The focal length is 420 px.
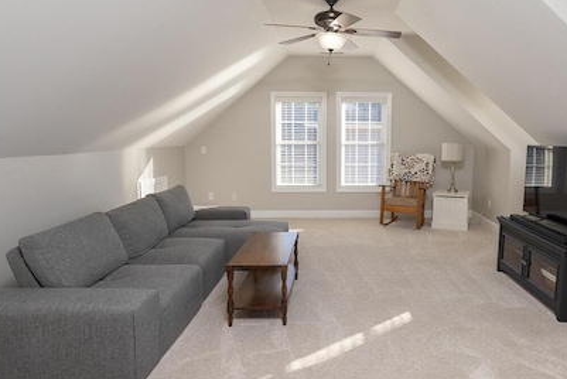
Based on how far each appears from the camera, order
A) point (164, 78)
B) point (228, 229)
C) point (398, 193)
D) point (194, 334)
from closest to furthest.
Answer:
point (194, 334), point (164, 78), point (228, 229), point (398, 193)

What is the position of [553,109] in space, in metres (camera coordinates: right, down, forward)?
(2.29, -0.68, 3.28)

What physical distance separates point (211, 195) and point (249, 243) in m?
3.81

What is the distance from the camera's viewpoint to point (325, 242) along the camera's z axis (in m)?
5.60

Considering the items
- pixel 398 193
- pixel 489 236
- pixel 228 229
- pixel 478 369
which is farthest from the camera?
pixel 398 193

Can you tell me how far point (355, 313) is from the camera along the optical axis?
3.33 meters

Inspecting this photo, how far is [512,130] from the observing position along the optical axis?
522cm

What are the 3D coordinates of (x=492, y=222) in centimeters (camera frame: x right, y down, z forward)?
(320, 51, 606)

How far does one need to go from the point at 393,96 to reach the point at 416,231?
93.3 inches

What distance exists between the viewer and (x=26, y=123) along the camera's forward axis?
3.11 metres

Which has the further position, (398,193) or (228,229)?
(398,193)

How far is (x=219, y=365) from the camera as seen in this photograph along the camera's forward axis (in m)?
2.68

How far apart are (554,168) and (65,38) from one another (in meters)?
3.81

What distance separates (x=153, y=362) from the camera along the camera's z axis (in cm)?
265

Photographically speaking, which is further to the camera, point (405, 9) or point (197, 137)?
point (197, 137)

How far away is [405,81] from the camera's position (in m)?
6.73

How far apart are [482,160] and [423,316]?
4.30 metres

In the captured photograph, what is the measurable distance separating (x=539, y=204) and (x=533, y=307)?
3.51 ft

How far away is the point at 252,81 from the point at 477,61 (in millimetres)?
4009

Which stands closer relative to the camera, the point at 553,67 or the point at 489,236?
the point at 553,67

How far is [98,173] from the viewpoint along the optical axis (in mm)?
4765

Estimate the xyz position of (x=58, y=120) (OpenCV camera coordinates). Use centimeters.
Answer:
(-161, -50, 336)

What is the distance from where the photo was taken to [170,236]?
4.62 m
